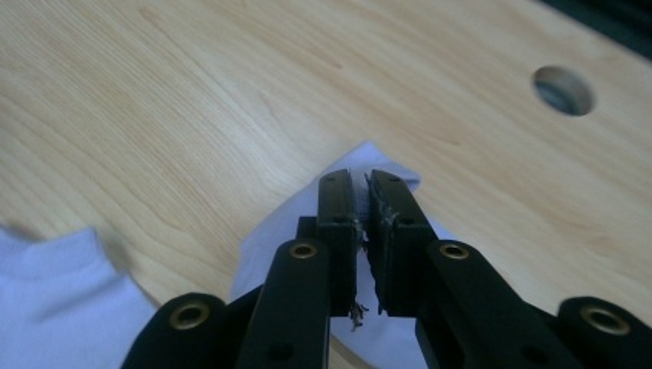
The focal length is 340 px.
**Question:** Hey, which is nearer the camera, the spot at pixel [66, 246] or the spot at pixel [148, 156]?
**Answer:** spot at pixel [66, 246]

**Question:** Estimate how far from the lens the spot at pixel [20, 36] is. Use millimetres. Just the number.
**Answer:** 222

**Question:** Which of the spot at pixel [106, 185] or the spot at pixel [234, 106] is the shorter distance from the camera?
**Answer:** spot at pixel [106, 185]

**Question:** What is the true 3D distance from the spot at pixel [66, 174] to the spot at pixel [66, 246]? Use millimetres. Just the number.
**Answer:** 54

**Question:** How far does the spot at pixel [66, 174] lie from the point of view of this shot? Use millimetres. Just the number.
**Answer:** 185

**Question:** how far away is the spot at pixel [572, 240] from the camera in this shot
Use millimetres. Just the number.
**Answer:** 205

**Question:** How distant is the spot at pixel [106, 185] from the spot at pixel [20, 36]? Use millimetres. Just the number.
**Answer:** 133

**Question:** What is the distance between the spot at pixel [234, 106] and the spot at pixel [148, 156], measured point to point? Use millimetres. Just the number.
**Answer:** 60

